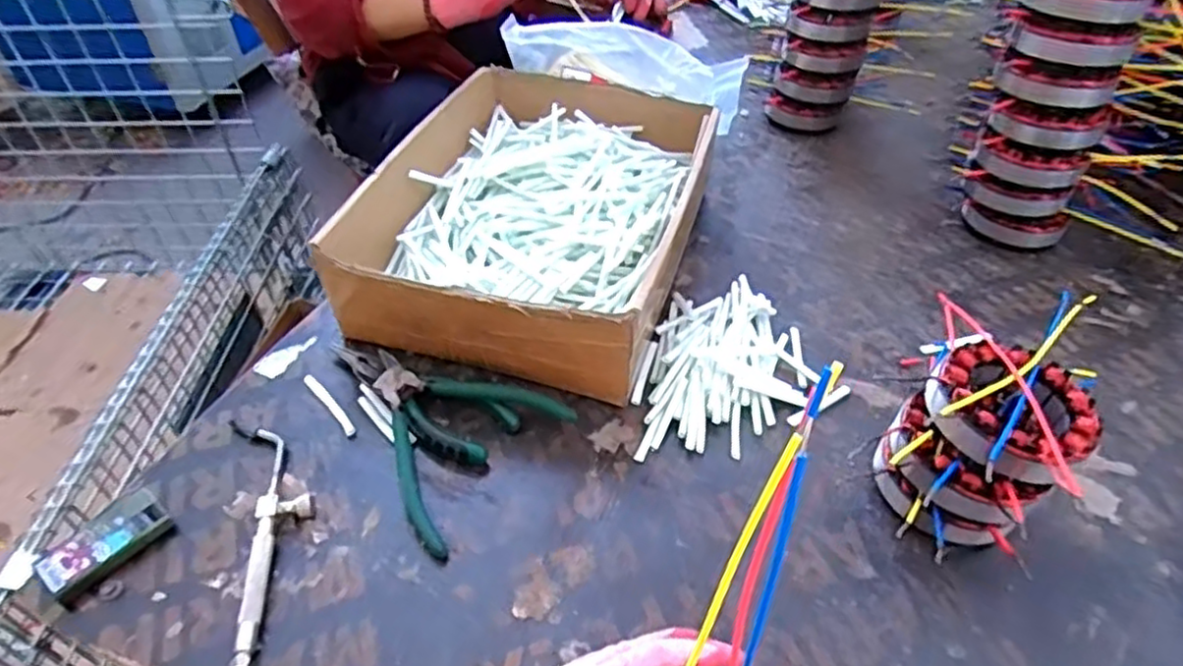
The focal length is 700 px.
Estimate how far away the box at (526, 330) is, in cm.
60.2
